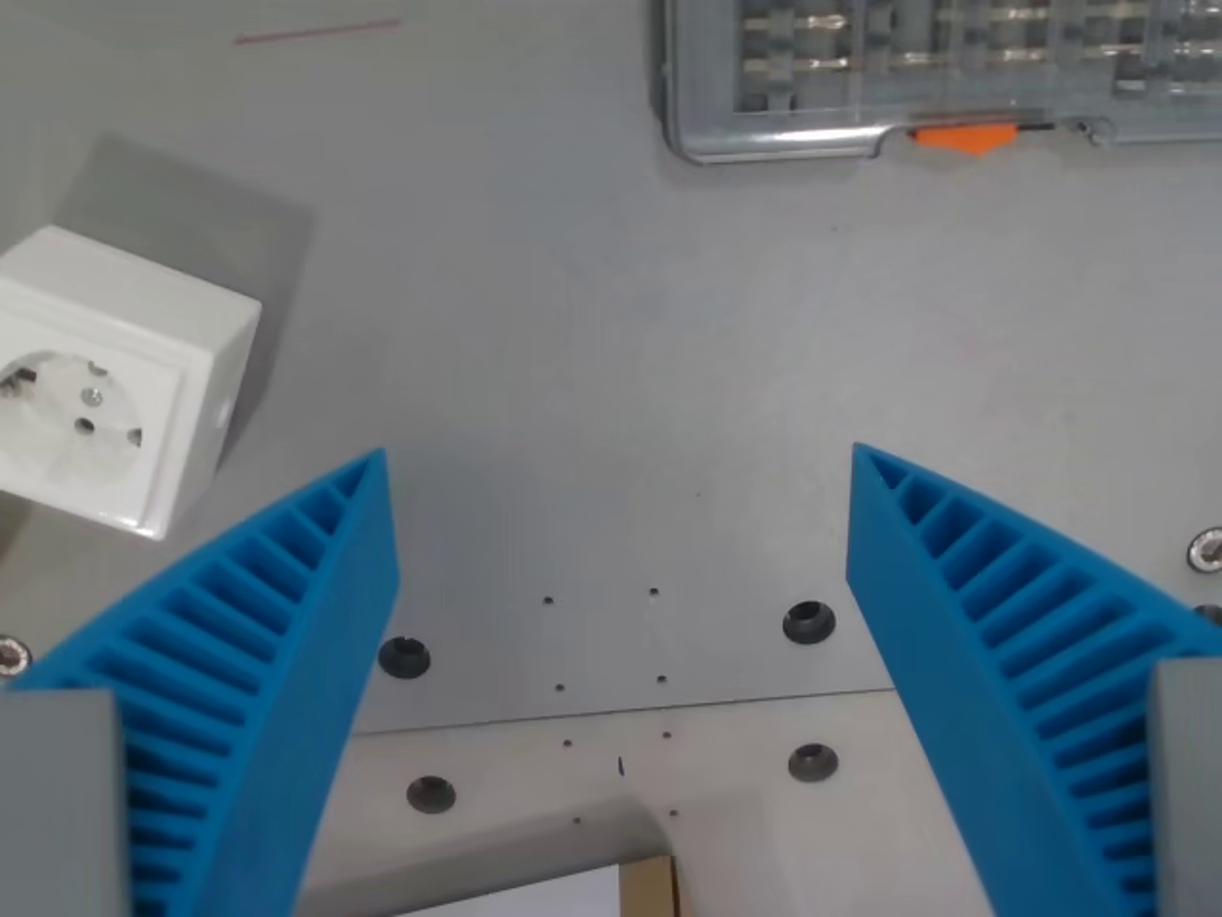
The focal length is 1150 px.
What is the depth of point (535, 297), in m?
0.343
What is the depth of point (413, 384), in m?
0.354
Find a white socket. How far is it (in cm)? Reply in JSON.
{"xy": [125, 352], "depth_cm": 29.7}
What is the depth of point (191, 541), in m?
0.376
